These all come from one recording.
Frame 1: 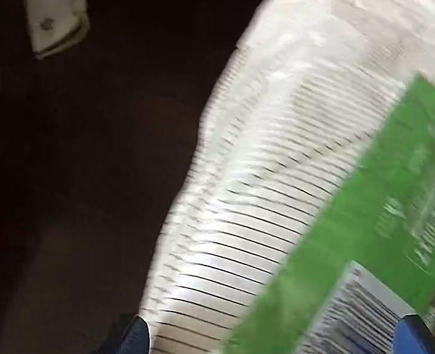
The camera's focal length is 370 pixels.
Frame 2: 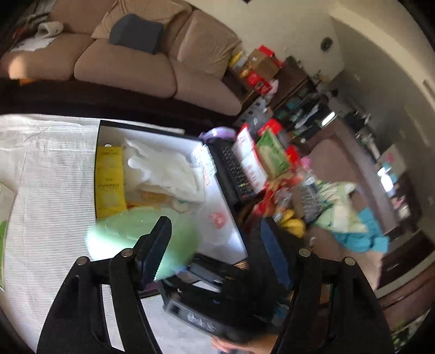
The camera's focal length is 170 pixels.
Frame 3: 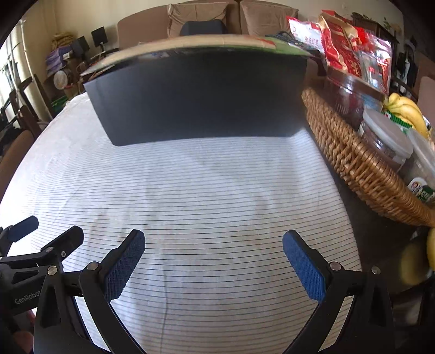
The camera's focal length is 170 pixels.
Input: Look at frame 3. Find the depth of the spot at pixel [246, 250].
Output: The camera depth at the spot at pixel [246, 250] is 13.2 centimetres.
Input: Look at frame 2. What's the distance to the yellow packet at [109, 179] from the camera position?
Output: The range from the camera to the yellow packet at [109, 179] is 26.2 centimetres.
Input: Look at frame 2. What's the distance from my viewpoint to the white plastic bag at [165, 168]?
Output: From the lens, the white plastic bag at [165, 168] is about 35.8 centimetres away.
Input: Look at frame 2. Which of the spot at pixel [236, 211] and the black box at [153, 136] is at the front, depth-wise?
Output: Out of the spot at pixel [236, 211] and the black box at [153, 136], closest to the camera is the black box at [153, 136].
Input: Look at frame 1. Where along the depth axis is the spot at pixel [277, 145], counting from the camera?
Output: The estimated depth of the spot at pixel [277, 145] from the camera is 15.4 centimetres.
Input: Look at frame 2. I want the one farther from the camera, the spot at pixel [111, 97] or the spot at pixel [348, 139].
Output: Of the pair the spot at pixel [111, 97] and the spot at pixel [348, 139], the one farther out is the spot at pixel [348, 139].
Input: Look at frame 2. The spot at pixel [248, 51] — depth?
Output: The distance from the camera to the spot at pixel [248, 51] is 161.1 centimetres.
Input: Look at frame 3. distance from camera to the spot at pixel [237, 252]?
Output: Looking through the camera, the spot at pixel [237, 252] is about 13.2 centimetres away.
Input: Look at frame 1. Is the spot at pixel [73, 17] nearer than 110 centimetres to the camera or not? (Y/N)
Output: Y
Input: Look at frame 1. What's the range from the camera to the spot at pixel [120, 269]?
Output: The distance from the camera to the spot at pixel [120, 269] comes out to 52.1 centimetres.
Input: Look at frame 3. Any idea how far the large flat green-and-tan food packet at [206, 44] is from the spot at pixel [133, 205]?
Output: The distance of the large flat green-and-tan food packet at [206, 44] from the spot at pixel [133, 205] is about 19.3 centimetres.
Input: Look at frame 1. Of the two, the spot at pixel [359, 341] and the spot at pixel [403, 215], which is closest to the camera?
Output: Comparing how far the spot at pixel [359, 341] and the spot at pixel [403, 215] are from the camera, the nearer is the spot at pixel [359, 341].
